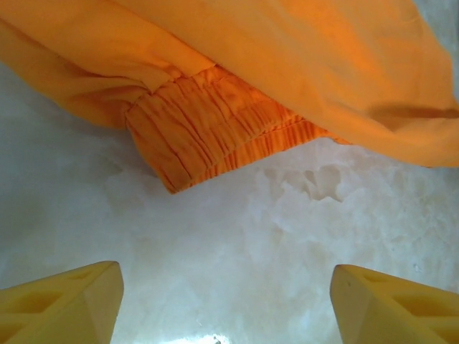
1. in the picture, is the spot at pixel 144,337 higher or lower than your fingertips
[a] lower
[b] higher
a
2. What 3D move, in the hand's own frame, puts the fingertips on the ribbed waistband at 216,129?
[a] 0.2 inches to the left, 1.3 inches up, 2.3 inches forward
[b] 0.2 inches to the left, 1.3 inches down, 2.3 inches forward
a
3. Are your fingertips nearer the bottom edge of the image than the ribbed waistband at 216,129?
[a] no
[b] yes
b
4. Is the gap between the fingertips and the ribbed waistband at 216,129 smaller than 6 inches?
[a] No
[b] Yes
b
